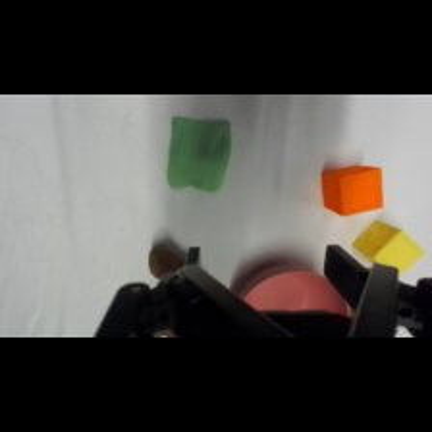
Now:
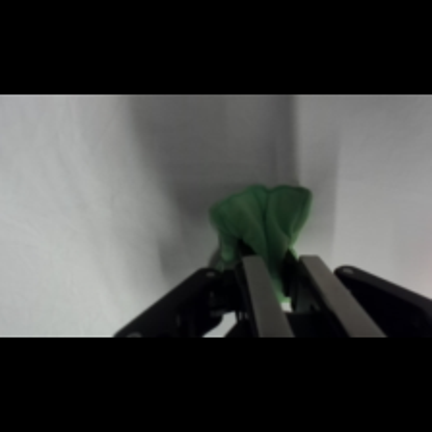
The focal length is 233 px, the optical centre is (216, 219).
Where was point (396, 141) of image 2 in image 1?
[271, 115]
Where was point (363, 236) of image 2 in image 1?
[255, 164]
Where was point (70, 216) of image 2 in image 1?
[100, 122]
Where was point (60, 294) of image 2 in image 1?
[82, 169]
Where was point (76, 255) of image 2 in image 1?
[97, 146]
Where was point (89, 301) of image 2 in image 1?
[97, 177]
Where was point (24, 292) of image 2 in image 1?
[60, 163]
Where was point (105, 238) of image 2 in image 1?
[116, 138]
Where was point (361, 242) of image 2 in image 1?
[254, 167]
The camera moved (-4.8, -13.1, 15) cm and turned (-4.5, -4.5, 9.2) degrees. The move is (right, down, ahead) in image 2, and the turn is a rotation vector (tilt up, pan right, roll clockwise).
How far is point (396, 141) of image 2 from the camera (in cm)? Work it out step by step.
Match in image 1: (271, 115)
Lens distortion: small
Corrected for the turn = (271, 115) rotated by (4.5, 4.5, -9.2) degrees = (273, 80)
Shift in x = 273 - 396 = -123 px
Pixels from centre = 273 - 216 = 57 px
Depth = (focal length * move right - pixels from centre * move ahead) / shift = (233 * (-4.8) - 57 * 15) / (-123) = (-1118.4 - 855) / (-123) = -1973.4 / (-123) = 16.0 cm
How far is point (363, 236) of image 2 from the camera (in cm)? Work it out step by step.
Match in image 1: (255, 164)
Lens distortion: small
Corrected for the turn = (255, 164) rotated by (4.5, 4.5, -9.2) degrees = (264, 136)
Shift in y = 136 - 236 = -100 px
Pixels from centre = 136 - 219 = -83 px
Depth = (focal length * move down - pixels from centre * move ahead) / shift = (233 * (-13.1) - (-83) * 15) / (-100) = (-3052.3 - (-1245)) / (-100) = -1807.3 / (-100) = 18.1 cm
